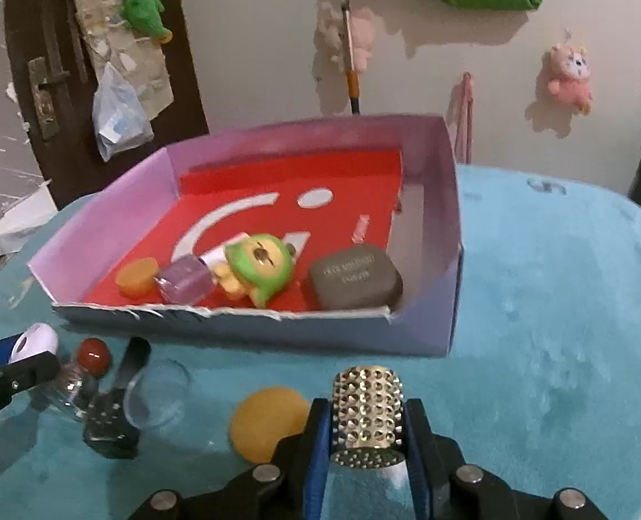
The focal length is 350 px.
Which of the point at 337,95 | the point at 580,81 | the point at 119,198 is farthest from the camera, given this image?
the point at 337,95

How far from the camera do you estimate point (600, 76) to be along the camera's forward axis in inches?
30.87

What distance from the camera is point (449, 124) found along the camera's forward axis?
3.694 feet

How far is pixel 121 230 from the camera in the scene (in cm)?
31.4

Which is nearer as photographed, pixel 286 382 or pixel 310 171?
pixel 286 382

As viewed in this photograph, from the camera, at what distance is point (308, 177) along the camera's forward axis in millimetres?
340

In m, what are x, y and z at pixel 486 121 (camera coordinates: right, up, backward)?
(0.568, 0.528, -1.072)

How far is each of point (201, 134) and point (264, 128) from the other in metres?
1.23

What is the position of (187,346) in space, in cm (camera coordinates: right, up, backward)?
(-8.3, -5.0, -19.7)

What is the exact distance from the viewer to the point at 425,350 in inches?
6.16

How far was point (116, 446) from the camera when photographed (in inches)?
5.25

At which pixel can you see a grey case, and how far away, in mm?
[353,275], 189 mm

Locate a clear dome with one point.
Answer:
(156,395)

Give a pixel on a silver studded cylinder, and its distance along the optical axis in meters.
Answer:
(367, 415), 0.099 meters

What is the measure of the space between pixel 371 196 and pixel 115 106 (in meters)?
0.95

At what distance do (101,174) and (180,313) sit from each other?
1.02m

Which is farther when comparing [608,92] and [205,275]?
[608,92]

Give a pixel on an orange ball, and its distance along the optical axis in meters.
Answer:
(266, 423), 0.131 meters

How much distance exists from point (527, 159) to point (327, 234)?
1183 mm

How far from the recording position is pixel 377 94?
1.15 meters

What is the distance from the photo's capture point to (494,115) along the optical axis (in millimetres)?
1047
